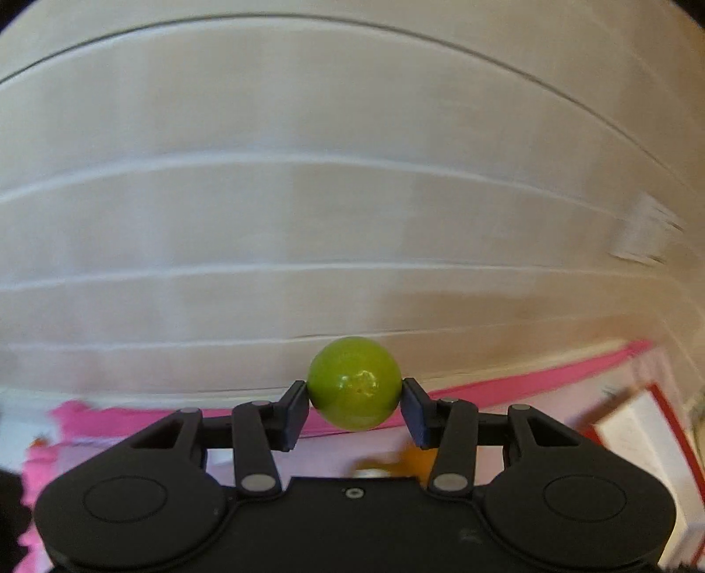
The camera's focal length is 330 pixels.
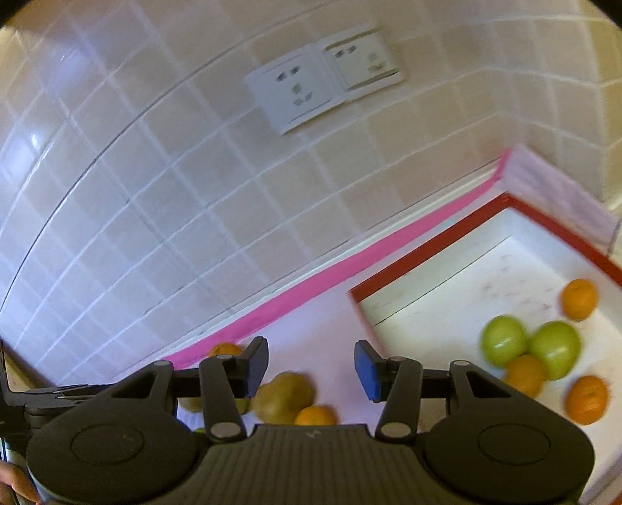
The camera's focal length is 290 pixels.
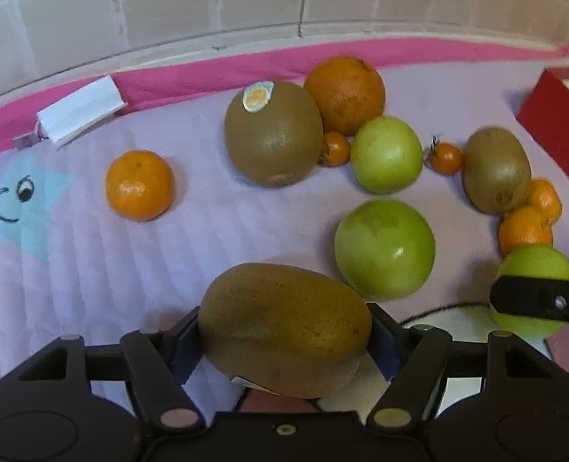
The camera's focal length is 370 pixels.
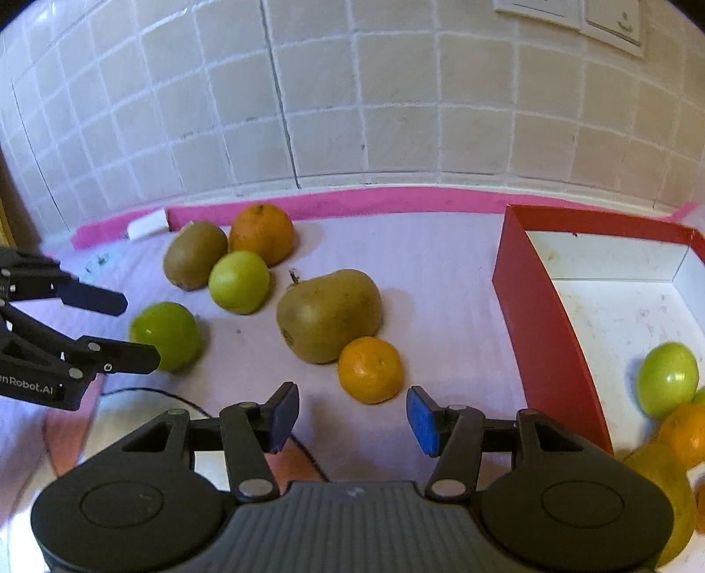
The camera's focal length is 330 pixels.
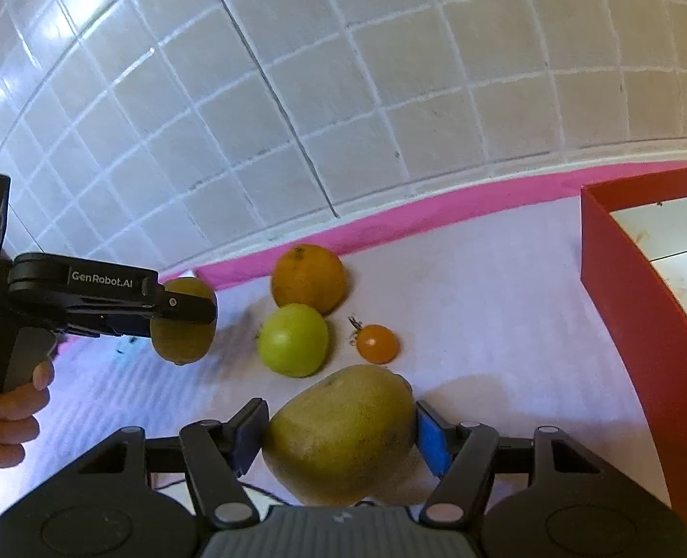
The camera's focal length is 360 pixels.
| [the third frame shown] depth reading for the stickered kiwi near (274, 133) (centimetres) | 19 |
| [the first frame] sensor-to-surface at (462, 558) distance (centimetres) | 4 |
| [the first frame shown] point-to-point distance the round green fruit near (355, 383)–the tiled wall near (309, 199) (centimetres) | 11 |
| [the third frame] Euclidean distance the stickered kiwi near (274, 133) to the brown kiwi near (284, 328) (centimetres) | 12 |
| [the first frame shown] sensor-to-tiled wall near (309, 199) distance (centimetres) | 19 |
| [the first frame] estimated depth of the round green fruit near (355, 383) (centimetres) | 13 |
